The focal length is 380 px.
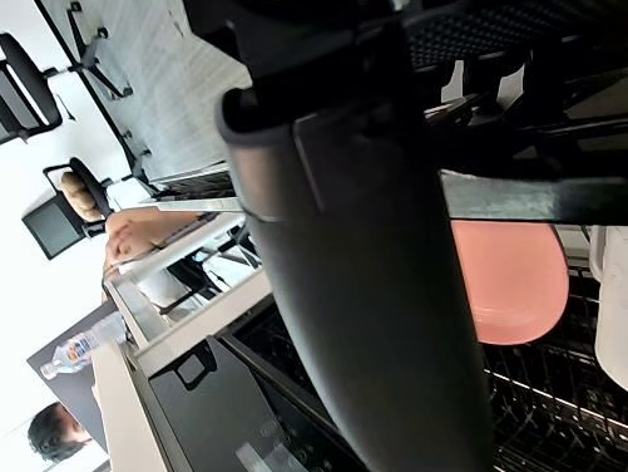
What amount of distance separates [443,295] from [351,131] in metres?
0.023

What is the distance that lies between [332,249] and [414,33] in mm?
35

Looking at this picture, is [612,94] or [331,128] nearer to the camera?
[331,128]

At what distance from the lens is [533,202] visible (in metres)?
0.078

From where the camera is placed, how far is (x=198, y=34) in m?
0.051

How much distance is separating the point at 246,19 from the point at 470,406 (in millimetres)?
58

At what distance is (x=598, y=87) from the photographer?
76 millimetres

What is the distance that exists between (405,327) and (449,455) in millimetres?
22

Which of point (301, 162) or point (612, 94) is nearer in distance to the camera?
point (301, 162)

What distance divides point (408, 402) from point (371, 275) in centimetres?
1.9

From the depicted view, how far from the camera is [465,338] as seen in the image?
50 mm

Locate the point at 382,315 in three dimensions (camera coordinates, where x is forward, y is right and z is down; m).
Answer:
(0.047, 0.009, 0.010)

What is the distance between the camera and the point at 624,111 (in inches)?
2.78

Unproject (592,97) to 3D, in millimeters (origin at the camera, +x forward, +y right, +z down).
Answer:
(76, 56, -28)

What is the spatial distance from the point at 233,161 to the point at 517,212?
2.51 inches

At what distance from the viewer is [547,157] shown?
74 mm

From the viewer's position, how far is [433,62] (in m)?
0.068

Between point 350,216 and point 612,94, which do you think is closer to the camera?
point 350,216

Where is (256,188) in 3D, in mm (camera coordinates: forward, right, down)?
(46, -7, -6)

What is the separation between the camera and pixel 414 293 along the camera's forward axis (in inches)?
1.81

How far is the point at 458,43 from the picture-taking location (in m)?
0.060
